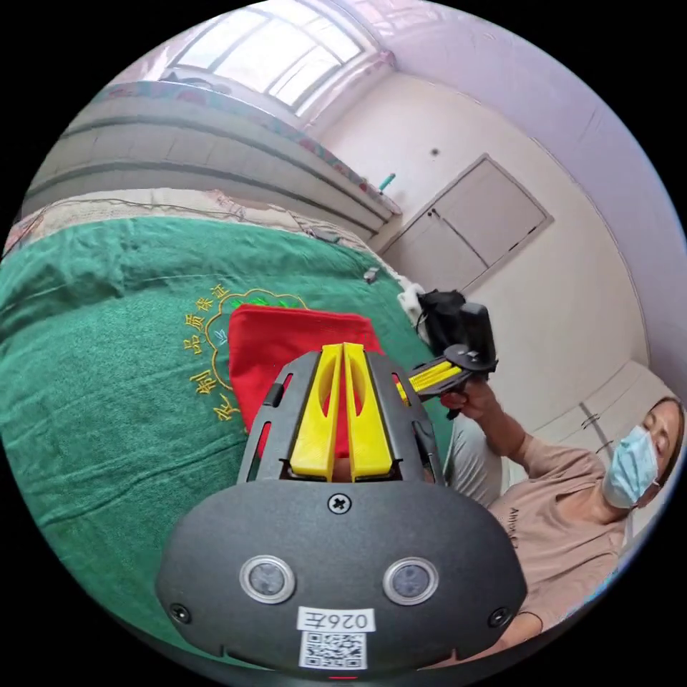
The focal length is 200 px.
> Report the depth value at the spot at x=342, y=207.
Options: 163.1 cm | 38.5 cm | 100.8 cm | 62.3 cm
163.1 cm
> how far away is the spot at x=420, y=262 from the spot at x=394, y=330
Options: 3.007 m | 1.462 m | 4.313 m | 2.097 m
2.097 m
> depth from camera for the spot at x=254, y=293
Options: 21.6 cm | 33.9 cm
33.9 cm
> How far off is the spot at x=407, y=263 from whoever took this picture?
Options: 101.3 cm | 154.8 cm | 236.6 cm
236.6 cm
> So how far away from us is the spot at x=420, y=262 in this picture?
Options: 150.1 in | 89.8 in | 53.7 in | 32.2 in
89.8 in
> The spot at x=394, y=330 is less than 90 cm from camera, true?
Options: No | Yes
Yes
